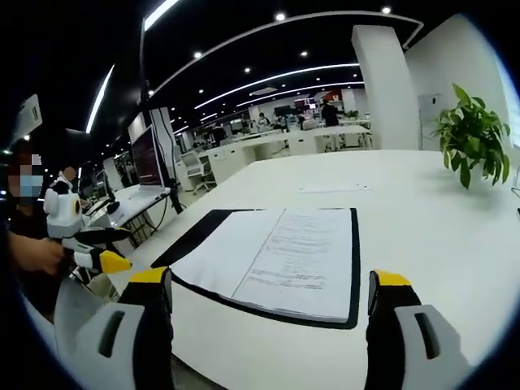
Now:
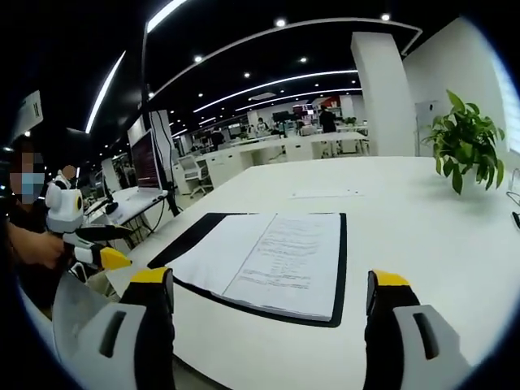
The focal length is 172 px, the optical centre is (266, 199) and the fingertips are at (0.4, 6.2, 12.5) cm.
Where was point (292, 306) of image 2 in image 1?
[306, 308]
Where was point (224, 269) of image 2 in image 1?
[232, 269]
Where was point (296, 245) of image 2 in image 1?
[308, 243]
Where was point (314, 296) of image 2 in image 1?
[328, 296]
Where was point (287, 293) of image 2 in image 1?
[300, 294]
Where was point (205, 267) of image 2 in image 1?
[211, 268]
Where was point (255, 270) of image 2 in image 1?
[265, 270]
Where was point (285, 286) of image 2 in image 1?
[298, 287]
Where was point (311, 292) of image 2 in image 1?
[325, 293]
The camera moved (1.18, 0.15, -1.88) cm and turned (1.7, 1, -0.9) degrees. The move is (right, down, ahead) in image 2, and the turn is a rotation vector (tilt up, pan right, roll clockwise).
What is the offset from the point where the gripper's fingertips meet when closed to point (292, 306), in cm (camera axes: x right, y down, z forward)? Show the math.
Match in image 1: (306, 308)
Lens distortion: too large to triangulate
Depth by eye ≈ 21.6 cm
Right of the camera ≈ 3.8 cm
Down from the camera ≈ 15.8 cm
From the fingertips = (right, down, depth) - fingertips = (3.8, 15.8, 21.6) - (0.4, 6.2, 12.5) = (3.4, 9.6, 9.1) cm
Would closing now pinch that exact spot? no
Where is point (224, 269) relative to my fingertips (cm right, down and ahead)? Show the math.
Match in image 1: (232, 269)
Lens distortion: small
With the camera's turn undone = (232, 269) rotated by (-1.7, -1, 0.9) degrees = (227, 275)
Disparity in y = 275 - 269 = 6 px, too small to triangulate
Depth by eye ≈ 32.3 cm
Right of the camera ≈ -8.6 cm
Down from the camera ≈ 14.3 cm
From the fingertips = (right, down, depth) - fingertips = (-8.6, 14.3, 32.3) - (0.4, 6.2, 12.5) = (-9.0, 8.1, 19.8) cm
Would closing now pinch that exact spot? no
